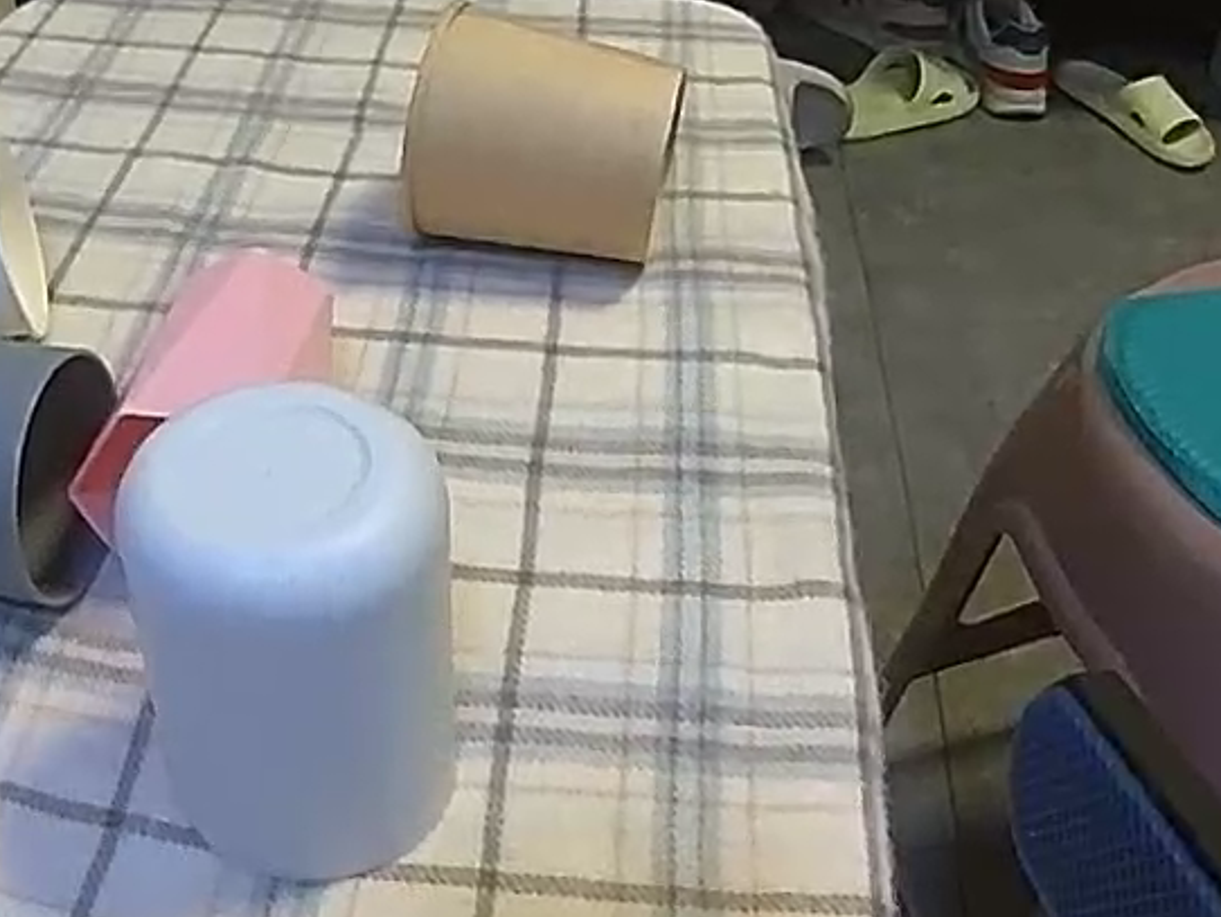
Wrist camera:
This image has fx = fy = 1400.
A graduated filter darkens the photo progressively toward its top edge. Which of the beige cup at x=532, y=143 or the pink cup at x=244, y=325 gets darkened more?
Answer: the beige cup
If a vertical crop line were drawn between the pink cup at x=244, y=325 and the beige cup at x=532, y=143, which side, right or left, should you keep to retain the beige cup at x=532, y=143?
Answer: right
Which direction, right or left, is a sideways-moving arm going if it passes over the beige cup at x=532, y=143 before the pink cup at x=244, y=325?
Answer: left
